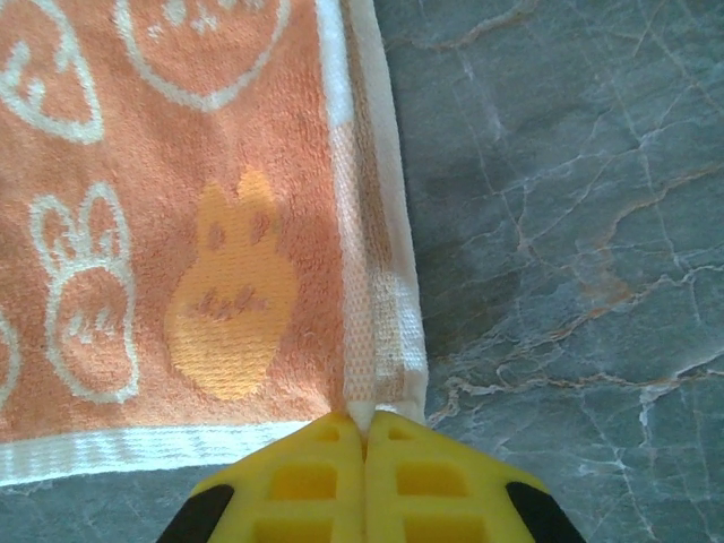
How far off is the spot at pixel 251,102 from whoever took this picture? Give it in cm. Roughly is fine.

About 12 centimetres from the camera.

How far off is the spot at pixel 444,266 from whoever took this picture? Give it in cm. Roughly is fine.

About 12 centimetres from the camera.

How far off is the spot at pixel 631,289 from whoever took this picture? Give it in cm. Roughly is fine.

About 11 centimetres from the camera.

